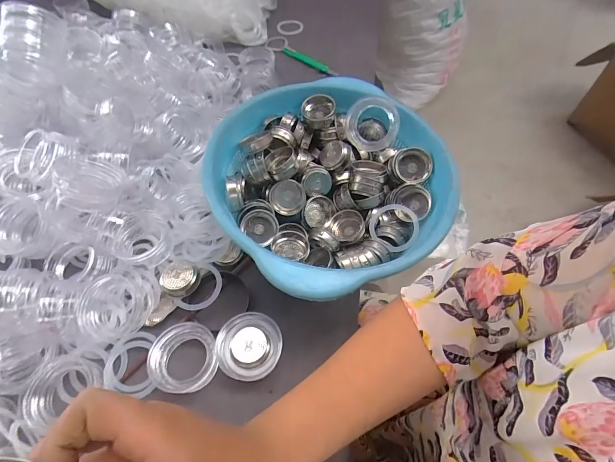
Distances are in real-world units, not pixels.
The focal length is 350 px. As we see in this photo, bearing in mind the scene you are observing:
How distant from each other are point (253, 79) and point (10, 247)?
1.314 ft

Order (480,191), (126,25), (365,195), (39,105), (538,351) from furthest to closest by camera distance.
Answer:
(480,191), (126,25), (39,105), (365,195), (538,351)

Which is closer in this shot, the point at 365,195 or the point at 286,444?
the point at 286,444

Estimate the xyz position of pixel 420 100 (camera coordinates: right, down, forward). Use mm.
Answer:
(539, -625, 1625)

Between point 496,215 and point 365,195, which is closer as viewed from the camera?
point 365,195

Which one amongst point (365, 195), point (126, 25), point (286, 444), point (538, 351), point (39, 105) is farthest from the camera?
point (126, 25)

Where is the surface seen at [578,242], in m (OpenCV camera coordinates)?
(0.173, 0.007, 0.216)

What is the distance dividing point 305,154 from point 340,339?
23.8 cm

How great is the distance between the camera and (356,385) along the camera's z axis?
8.98 inches

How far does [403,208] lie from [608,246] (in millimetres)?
236

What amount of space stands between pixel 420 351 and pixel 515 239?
0.111 metres

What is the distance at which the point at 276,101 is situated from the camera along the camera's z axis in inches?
17.89

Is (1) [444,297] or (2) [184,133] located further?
(2) [184,133]

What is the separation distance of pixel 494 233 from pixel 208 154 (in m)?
1.300

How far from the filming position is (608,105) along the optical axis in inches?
51.57

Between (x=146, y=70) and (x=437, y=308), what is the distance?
1.661ft

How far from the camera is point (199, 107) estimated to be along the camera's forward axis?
0.536 metres

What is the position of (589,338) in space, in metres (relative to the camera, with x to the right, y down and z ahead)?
(0.169, 0.064, 0.205)

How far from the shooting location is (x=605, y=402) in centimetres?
18.5

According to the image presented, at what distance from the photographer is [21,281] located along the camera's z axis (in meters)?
0.364

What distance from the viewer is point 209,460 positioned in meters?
0.174

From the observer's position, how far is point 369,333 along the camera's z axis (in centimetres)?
26.1

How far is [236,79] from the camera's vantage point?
613mm
